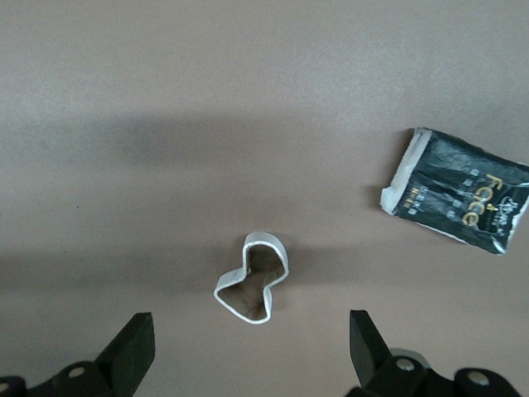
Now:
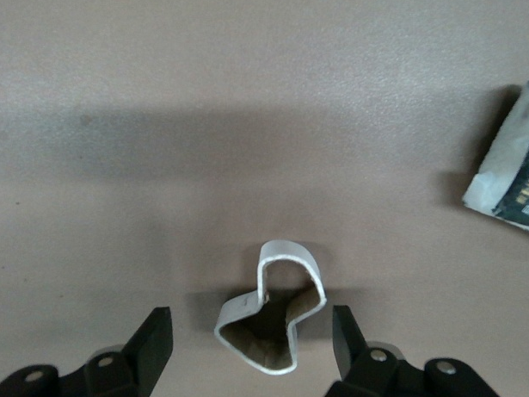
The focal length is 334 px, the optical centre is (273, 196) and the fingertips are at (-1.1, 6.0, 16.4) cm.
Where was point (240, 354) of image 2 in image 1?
[231, 309]
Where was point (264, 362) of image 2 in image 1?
[248, 316]
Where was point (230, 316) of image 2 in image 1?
[224, 283]
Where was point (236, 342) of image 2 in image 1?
[229, 301]
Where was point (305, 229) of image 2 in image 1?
[276, 224]
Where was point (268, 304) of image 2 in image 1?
[250, 274]
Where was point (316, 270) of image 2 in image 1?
[281, 250]
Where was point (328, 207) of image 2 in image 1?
[291, 209]
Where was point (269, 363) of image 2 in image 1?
[251, 316]
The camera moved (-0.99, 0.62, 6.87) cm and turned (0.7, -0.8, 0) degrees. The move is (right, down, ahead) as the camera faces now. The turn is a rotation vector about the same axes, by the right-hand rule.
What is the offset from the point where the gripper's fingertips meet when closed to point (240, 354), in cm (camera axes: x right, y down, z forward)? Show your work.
Same point in image 1: (231, 309)
Lens distortion: small
With the camera's turn undone = (231, 309) rotated by (-0.7, 0.8, 0) degrees = (236, 313)
Disparity in y = 313 − 354 = -41 px
Pixels from centre = 313 − 196 = 117 px
Depth = (focal length × move down − pixels from centre × move ahead) ÷ disparity = (334 × 0.62 − 117 × 6.87) ÷ (-41) = (207.08 − 803.79) ÷ (-41) = -596.71 ÷ (-41) = 14.6 cm
Right of the camera = (x − centre x) × depth ÷ focal length = (240 − 273) × 14.6 ÷ 334 = -1.4 cm
Down from the camera = (y − centre y) × depth ÷ focal length = (354 − 196) × 14.6 ÷ 334 = 6.9 cm
Offset = (right, down, depth) − fingertips = (-1.4, 6.9, 14.6) − (-1.1, 6.0, 16.4) = (-0.3, 0.9, -1.8) cm
Would closing now pinch that exact spot? yes
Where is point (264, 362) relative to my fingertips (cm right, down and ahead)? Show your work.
Same point in image 1: (248, 316)
Lens distortion: small
With the camera's turn undone = (248, 316) rotated by (-0.7, 0.8, 0) degrees = (253, 321)
Disparity in y = 321 − 362 = -41 px
Pixels from centre = 321 − 196 = 125 px
Depth = (focal length × move down − pixels from centre × move ahead) ÷ disparity = (334 × 0.62 − 125 × 6.87) ÷ (-41) = (207.08 − 858.75) ÷ (-41) = -651.67 ÷ (-41) = 15.9 cm
Right of the camera = (x − centre x) × depth ÷ focal length = (264 − 273) × 15.9 ÷ 334 = -0.4 cm
Down from the camera = (y − centre y) × depth ÷ focal length = (362 − 196) × 15.9 ÷ 334 = 7.9 cm
Offset = (right, down, depth) − fingertips = (-0.4, 7.9, 15.9) − (-1.1, 6.0, 16.4) = (0.7, 1.9, -0.5) cm
Would closing now pinch that exact spot? no
